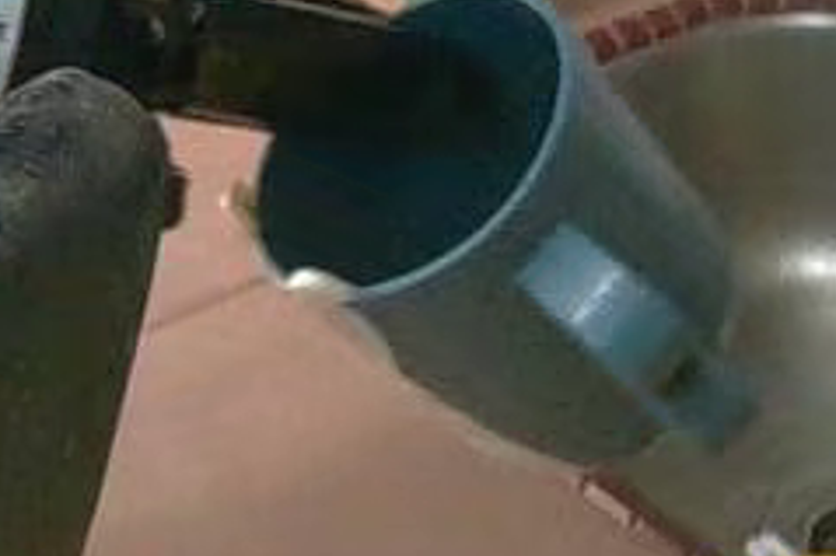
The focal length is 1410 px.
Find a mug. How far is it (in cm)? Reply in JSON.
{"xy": [536, 260], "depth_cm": 26.4}
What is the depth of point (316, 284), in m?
0.278
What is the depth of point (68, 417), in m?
0.084
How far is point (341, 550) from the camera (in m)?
0.361
